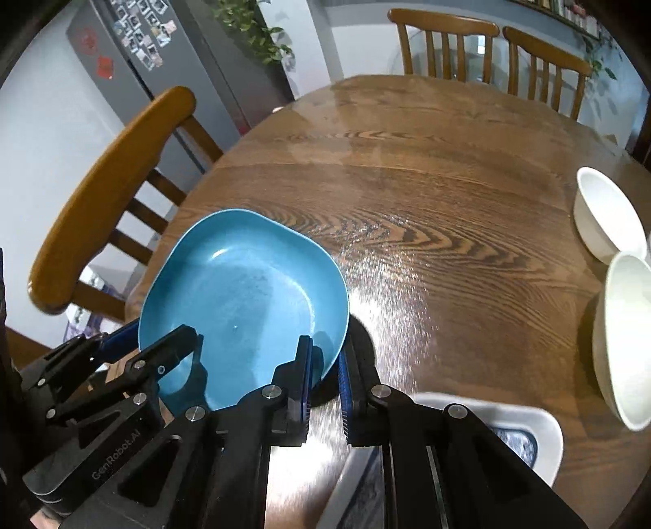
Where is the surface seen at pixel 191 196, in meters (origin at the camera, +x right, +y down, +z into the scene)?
(-0.188, -0.117, 0.309)

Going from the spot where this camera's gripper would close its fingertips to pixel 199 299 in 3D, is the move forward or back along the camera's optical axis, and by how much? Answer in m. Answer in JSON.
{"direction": "forward", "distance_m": 0.025}

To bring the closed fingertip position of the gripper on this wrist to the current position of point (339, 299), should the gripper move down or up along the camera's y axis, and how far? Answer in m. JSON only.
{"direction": "up", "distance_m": 0.027}

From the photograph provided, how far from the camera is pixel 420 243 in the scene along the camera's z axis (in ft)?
0.634

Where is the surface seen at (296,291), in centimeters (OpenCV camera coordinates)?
(-1.5, 0.8, 13.8)

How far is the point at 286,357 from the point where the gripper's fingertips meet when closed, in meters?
0.022

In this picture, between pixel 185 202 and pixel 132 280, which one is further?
pixel 132 280

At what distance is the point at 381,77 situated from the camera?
368 millimetres

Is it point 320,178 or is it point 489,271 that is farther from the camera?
point 320,178

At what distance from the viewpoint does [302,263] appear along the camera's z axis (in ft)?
0.443

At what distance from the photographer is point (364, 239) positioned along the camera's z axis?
20.7 cm

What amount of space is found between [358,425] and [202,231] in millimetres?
145

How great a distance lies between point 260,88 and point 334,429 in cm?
128.3

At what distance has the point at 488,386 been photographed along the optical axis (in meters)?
0.133

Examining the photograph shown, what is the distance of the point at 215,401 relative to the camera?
0.419ft

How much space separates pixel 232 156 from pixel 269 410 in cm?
36.6

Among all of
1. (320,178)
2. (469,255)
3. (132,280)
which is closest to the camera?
(469,255)

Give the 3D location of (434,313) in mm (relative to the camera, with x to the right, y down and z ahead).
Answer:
(80, 25, 166)

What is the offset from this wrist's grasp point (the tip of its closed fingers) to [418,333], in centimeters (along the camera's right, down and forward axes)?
(6.5, 0.2, 3.3)

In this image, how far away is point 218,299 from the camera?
0.151 metres

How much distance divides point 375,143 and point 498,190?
15.1 centimetres

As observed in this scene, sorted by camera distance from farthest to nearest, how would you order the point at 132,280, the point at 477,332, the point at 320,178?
the point at 132,280 → the point at 320,178 → the point at 477,332

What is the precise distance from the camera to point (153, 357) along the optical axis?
106 mm

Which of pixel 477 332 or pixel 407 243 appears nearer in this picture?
pixel 477 332

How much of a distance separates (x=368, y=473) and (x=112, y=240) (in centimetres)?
43.4

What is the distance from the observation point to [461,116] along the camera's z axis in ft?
0.864

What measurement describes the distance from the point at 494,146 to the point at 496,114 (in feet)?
0.354
